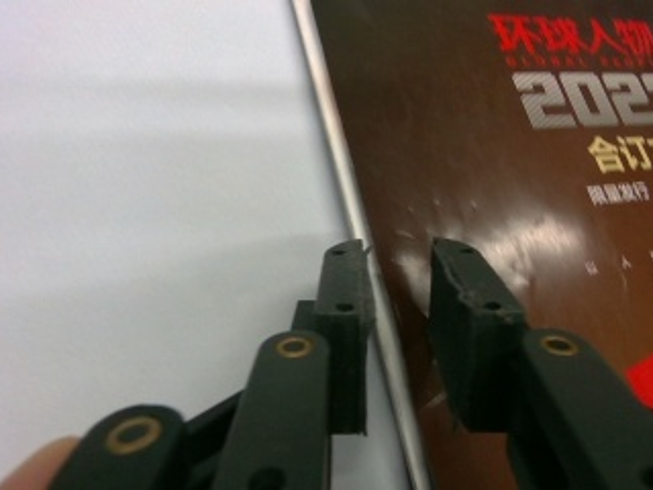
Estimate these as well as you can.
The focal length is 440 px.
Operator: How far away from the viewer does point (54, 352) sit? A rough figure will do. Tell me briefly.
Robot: Close to 100 mm.
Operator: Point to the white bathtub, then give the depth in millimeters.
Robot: I'd need a view that shows the white bathtub, and this one doesn't.
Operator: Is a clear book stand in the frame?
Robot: nope
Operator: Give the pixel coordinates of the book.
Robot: (562, 205)
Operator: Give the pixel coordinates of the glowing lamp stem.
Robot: No glowing lamp stem in view, so I can't say.
